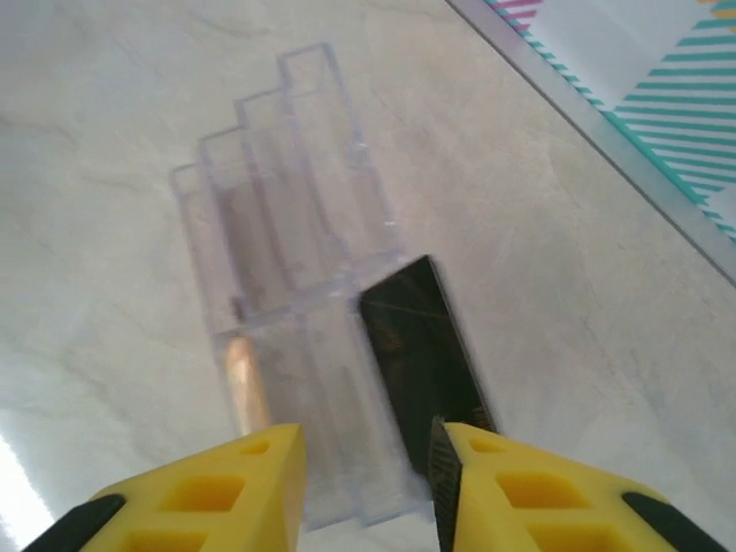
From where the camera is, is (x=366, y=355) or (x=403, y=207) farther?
(x=403, y=207)

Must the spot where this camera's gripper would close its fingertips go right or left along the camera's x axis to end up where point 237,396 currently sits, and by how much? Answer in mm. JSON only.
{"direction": "left", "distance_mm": 70}

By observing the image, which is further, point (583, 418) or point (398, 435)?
point (583, 418)

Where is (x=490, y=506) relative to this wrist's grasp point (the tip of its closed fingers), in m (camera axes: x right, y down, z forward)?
(0.016, -0.005, -0.033)

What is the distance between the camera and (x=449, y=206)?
289mm

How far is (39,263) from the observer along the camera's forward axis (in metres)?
0.271

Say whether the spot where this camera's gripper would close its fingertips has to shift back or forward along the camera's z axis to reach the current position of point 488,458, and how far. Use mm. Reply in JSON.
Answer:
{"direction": "back", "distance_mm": 20}

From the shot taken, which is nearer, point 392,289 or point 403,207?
point 392,289

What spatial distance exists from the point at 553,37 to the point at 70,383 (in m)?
0.384

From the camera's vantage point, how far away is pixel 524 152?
300 millimetres

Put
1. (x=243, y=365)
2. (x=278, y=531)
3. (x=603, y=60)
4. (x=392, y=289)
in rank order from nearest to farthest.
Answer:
(x=278, y=531) < (x=392, y=289) < (x=243, y=365) < (x=603, y=60)

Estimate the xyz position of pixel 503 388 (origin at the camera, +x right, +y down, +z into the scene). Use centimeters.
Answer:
(8.2, 6.5, 26.3)

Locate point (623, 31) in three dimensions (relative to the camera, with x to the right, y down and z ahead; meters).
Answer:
(0.160, -0.151, 0.275)

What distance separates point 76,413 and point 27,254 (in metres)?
0.102

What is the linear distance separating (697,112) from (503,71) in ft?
0.397

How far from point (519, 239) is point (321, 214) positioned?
12.6 centimetres

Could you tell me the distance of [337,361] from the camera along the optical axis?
10.34 inches

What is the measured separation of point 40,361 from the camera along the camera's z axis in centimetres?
25.8

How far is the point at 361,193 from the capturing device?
288mm

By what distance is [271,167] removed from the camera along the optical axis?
291mm

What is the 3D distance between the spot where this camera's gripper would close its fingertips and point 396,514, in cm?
18.0

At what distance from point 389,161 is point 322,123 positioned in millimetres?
52

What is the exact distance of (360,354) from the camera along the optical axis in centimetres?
26.4

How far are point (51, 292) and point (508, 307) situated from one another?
0.902 ft

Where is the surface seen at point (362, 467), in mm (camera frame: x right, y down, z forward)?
(0, 105, 250)

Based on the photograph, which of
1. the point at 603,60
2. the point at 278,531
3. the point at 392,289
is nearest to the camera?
the point at 278,531

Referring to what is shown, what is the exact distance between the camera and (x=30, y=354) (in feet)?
0.848
